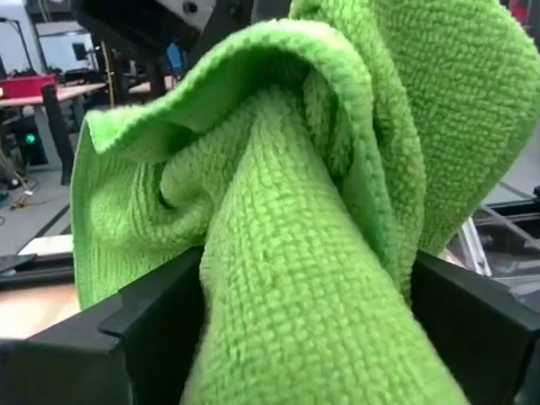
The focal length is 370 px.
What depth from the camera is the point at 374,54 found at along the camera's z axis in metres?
0.076

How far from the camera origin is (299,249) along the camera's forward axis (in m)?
0.066

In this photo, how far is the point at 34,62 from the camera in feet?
14.901

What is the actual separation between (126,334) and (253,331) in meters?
0.021

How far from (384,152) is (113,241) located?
0.279 feet

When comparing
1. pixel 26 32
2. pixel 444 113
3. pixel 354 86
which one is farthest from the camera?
pixel 26 32

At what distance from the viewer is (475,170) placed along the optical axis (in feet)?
0.304

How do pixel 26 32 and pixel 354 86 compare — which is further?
pixel 26 32

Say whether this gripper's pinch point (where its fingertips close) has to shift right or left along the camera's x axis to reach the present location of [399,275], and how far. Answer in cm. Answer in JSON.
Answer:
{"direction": "right", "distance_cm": 2.1}

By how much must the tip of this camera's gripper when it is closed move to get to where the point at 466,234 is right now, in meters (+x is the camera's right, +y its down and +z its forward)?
(0.283, 0.028, 0.431)

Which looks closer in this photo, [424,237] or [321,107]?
[321,107]

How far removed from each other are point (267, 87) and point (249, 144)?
1.4 cm

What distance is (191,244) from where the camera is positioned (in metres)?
0.103

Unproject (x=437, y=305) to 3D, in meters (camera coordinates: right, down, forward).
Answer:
(0.039, 0.024, 0.084)

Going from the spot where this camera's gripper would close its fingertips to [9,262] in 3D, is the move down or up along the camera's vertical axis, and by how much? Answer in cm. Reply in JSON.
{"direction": "down", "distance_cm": 8.1}

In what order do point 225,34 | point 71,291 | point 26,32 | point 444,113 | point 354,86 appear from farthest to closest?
point 26,32, point 71,291, point 225,34, point 444,113, point 354,86

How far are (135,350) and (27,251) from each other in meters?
0.722

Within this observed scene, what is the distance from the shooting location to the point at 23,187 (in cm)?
368.2

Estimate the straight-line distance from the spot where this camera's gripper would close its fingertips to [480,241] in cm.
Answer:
52.4

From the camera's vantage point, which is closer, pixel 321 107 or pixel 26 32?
pixel 321 107

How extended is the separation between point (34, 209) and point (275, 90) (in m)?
3.754

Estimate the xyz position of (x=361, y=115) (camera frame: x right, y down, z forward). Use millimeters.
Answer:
(18, -17, 72)

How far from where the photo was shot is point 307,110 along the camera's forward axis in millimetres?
82

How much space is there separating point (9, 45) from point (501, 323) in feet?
18.748

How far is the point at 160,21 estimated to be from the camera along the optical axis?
161 mm

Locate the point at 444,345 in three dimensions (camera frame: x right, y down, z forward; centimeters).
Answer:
(4.0, 3.3, 8.2)

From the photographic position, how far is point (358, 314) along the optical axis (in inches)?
2.34
